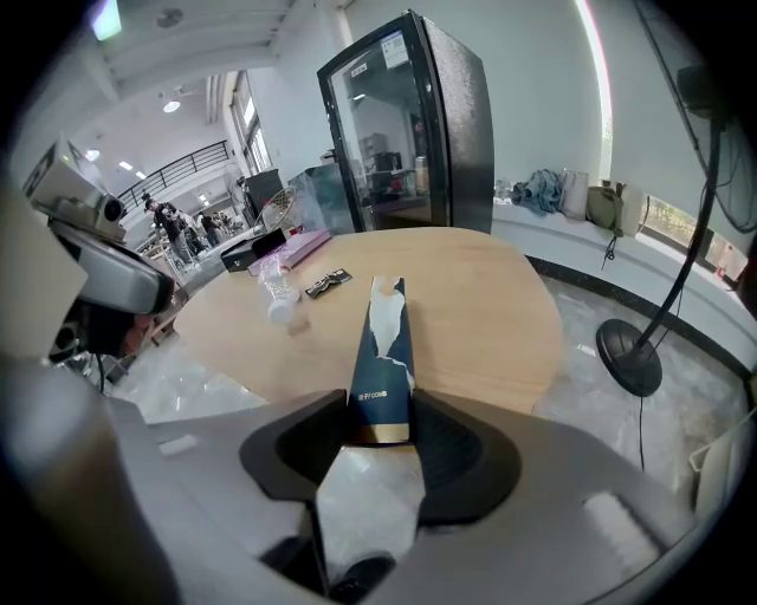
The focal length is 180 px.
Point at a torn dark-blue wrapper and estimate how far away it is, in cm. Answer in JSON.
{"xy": [382, 388], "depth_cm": 9.9}
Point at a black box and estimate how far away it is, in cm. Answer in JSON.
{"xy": [248, 251], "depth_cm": 48.0}
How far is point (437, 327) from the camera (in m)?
0.19
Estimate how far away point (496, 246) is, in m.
0.32
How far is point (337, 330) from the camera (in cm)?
22.4
